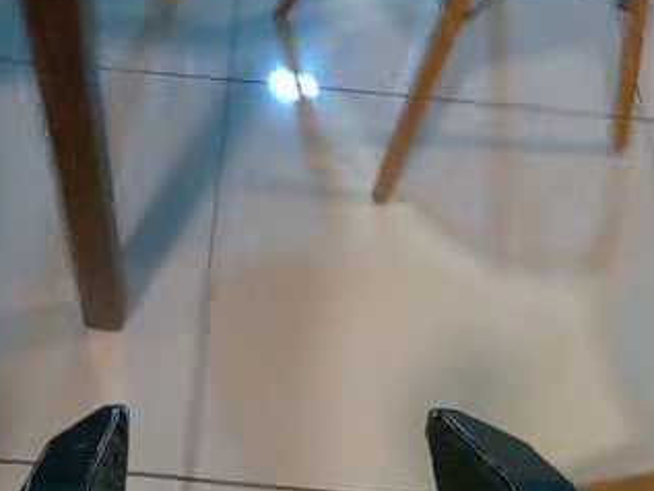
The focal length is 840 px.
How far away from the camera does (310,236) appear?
3.232 ft

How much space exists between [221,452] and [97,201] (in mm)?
282

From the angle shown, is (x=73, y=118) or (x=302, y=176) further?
(x=302, y=176)

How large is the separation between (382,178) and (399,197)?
0.03 m

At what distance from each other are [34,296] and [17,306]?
22mm

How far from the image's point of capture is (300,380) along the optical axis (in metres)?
0.88

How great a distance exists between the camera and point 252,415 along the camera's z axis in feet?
2.77

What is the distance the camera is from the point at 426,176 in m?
1.06

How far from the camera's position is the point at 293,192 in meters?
1.02

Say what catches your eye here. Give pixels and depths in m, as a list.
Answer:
- counter leg (54, 87): 0.605 m

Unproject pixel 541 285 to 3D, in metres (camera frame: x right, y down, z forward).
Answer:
(0.238, 0.046, 0.985)

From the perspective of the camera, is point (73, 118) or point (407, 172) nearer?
point (73, 118)

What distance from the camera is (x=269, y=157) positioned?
41.27 inches

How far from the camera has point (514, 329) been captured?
37.21 inches

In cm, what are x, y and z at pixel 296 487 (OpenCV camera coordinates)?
(-3.0, 23.7, 81.0)

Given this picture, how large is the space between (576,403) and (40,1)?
0.66 meters

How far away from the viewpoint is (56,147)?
0.65 metres

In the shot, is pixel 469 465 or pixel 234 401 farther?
pixel 234 401
